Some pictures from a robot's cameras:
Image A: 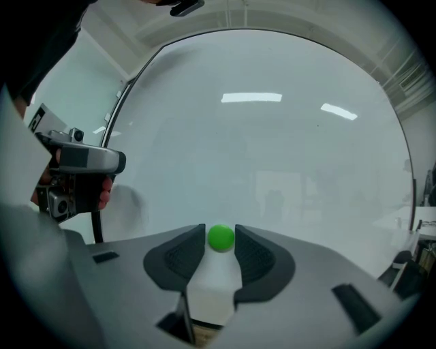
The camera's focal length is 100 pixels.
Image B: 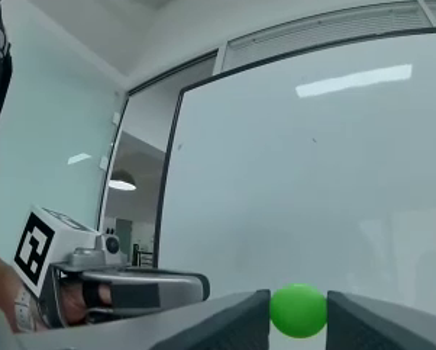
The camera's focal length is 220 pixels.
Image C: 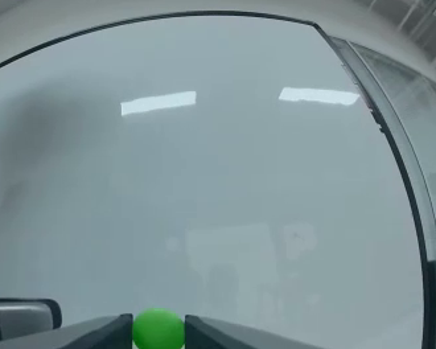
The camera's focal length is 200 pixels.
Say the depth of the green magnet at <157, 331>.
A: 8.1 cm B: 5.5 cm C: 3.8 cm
A
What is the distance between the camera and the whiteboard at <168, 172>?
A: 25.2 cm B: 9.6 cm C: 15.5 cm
A
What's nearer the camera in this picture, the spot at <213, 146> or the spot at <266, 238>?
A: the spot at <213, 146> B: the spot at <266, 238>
B
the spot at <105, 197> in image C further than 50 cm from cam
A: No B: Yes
A
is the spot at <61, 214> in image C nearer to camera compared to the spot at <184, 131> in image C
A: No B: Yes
B
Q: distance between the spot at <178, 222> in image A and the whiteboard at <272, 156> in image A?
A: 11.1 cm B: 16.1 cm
B
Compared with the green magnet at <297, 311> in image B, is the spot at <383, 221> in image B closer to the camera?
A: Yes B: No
B
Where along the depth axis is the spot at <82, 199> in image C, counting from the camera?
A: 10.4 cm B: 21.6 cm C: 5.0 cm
B
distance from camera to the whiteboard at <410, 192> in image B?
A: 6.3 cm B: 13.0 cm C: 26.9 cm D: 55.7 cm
C
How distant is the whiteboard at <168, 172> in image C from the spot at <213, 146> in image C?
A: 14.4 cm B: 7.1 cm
B
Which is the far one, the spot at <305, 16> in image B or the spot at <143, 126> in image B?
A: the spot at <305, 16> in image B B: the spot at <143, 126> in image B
B
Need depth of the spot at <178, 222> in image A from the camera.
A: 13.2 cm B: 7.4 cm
A
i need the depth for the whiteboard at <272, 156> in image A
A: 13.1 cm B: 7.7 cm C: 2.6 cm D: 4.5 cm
A
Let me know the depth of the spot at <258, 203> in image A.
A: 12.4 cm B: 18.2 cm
A
